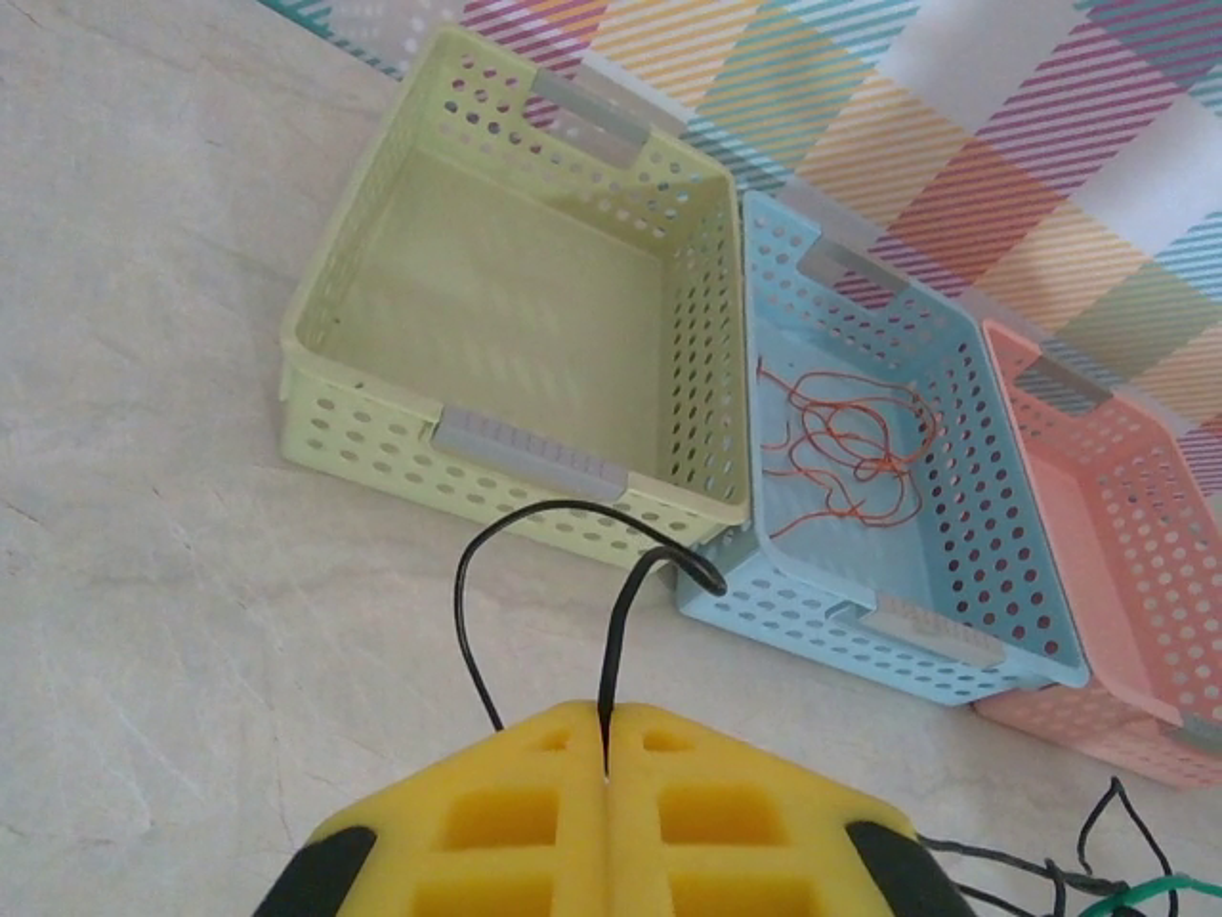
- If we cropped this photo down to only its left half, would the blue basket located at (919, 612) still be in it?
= no
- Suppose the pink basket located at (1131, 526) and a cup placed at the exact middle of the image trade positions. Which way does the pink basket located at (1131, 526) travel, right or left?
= left
